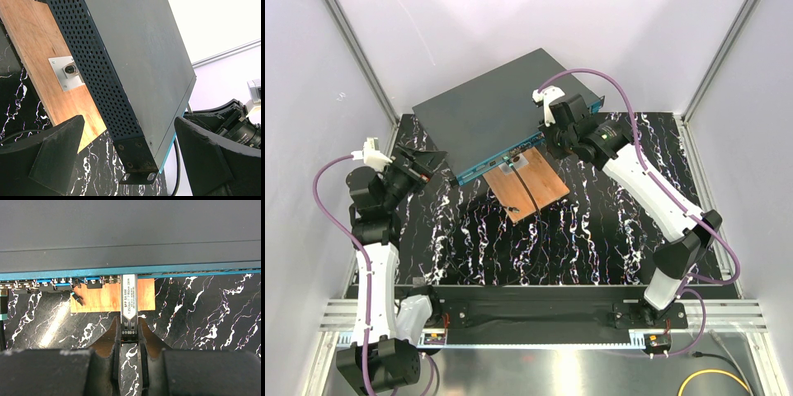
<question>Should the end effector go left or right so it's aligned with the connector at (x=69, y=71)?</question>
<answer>To reach the connector at (x=69, y=71), the hand has to go left.</answer>
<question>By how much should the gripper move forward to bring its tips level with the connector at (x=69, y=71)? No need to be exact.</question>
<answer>Along where the gripper points, the separation between its tips and the connector at (x=69, y=71) is 26 cm.</answer>
